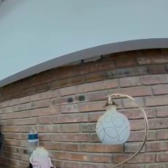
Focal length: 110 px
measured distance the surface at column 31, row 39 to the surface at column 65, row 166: 0.889 metres
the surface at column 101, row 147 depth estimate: 0.532 metres
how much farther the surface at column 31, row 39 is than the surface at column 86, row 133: 0.130 metres
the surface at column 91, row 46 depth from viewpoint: 0.574 metres
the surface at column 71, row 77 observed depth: 0.696 metres
